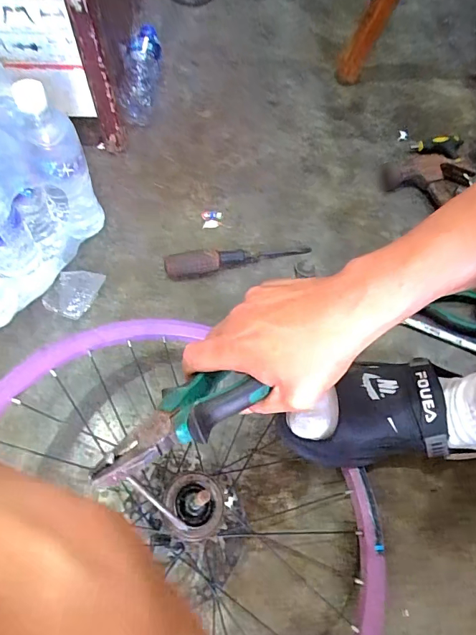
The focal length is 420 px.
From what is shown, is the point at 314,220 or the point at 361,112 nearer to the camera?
the point at 314,220

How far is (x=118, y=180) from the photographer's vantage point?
2.152 ft

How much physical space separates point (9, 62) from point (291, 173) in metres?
0.449

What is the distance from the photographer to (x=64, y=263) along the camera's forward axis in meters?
0.572

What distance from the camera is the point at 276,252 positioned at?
0.616 m

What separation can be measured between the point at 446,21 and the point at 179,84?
0.639 meters

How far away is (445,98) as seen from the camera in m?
0.798

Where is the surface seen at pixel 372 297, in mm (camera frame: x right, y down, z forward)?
(88, -13, 274)

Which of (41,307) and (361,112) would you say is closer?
(41,307)

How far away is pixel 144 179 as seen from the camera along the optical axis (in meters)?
0.666

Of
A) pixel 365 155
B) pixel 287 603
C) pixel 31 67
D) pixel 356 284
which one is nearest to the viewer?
pixel 356 284

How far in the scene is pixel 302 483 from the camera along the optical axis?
47.9 centimetres

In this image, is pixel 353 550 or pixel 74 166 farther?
pixel 74 166

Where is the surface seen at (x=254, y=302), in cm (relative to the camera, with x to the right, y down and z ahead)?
(1.2, -1.1, 30.9)

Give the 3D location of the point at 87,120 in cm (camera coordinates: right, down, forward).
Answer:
(-24.9, -32.6, 69.2)

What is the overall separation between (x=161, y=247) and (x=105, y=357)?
183mm

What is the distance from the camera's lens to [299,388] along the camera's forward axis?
0.278 m

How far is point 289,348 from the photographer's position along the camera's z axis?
0.898 ft

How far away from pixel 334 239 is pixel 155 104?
0.390 meters

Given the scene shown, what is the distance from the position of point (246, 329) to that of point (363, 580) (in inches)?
11.71

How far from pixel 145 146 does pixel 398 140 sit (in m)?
0.437

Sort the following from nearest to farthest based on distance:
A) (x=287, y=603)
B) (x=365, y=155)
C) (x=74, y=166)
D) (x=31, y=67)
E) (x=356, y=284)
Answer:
(x=356, y=284), (x=287, y=603), (x=74, y=166), (x=31, y=67), (x=365, y=155)

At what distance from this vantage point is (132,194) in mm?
653
